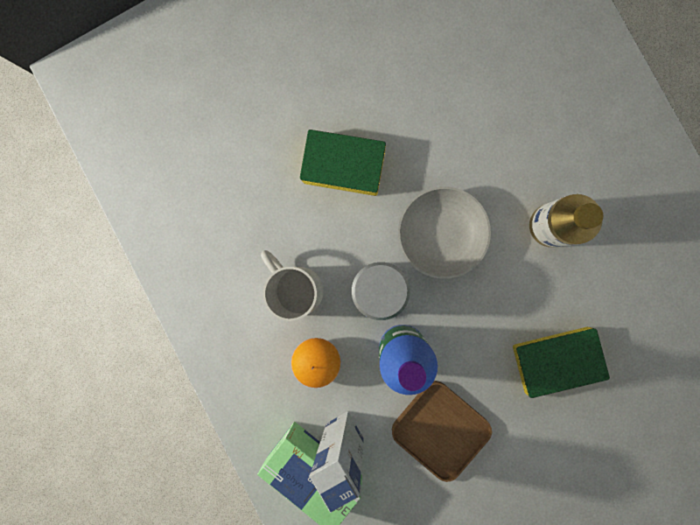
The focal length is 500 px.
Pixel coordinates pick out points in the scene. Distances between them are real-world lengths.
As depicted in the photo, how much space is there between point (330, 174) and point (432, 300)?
235 mm

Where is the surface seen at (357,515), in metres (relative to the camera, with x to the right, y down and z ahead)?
(0.011, 0.373, 0.737)

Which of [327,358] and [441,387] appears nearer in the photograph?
[327,358]

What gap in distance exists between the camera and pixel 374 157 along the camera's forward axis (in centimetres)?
70.4

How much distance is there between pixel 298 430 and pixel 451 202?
0.40 m

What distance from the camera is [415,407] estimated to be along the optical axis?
732mm

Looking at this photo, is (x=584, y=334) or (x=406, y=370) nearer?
(x=406, y=370)

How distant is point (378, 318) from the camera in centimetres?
63.0

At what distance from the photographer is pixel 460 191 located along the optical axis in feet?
2.30

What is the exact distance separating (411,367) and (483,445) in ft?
0.86

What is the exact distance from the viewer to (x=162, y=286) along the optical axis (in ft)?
2.48

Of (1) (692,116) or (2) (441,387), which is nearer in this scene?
(2) (441,387)

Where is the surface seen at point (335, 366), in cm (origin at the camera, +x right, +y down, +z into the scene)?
(-2.0, 14.3, 69.1)

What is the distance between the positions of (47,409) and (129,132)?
107.7 cm

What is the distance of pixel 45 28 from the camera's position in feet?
2.36

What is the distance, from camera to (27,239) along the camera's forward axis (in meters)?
1.46

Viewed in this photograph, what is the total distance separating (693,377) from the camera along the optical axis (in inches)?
28.12

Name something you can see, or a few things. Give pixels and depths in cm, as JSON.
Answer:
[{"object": "sponge", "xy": [561, 361], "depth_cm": 69.9}, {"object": "bottle", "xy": [566, 221], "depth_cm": 61.9}, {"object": "box", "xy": [339, 463], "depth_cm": 54.9}]
